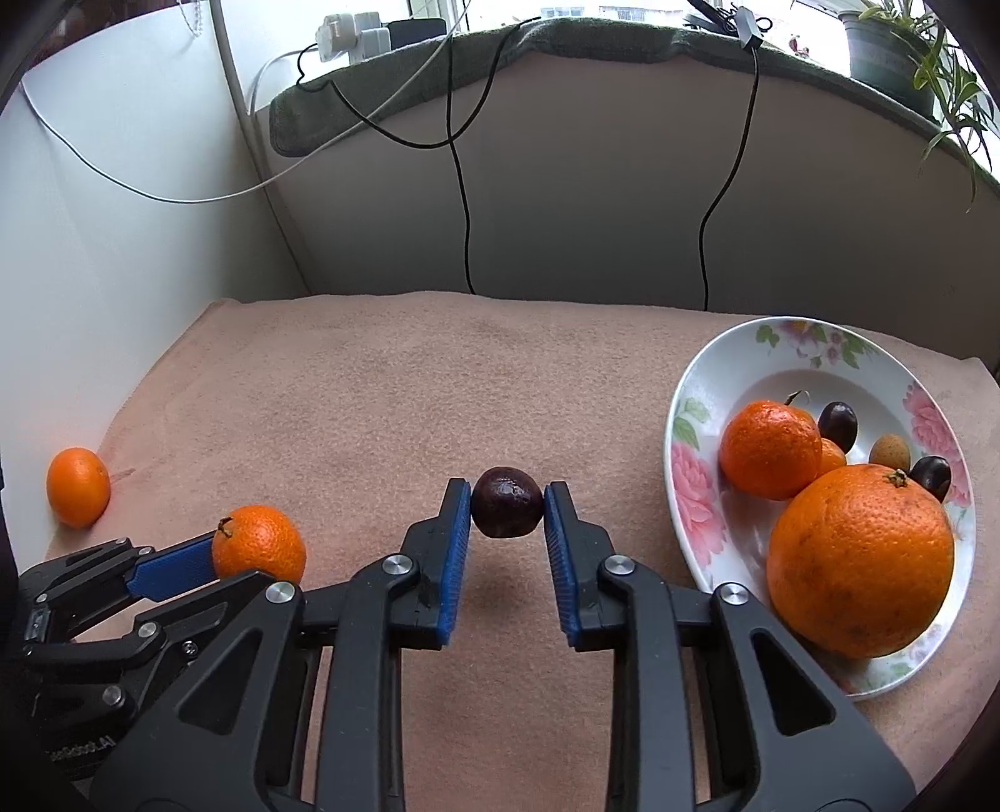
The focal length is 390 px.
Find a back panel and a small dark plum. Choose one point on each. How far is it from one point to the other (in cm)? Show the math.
Back panel: at (562, 205), depth ≈ 31.8 cm
Small dark plum: at (505, 509), depth ≈ 11.2 cm
Difference across the image ≈ 21.3 cm
Depth difference = 31.8 − 11.2 = 20.6 cm
Distance = √(difference across the image² + depth difference²) = √(21.3² + 20.6²) = 29.6 cm
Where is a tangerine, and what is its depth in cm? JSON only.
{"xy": [769, 447], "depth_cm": 10.6}
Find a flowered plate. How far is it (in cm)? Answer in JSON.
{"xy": [687, 500], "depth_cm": 11.3}
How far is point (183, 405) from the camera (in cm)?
22.9
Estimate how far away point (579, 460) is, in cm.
16.2
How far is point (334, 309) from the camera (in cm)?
27.2
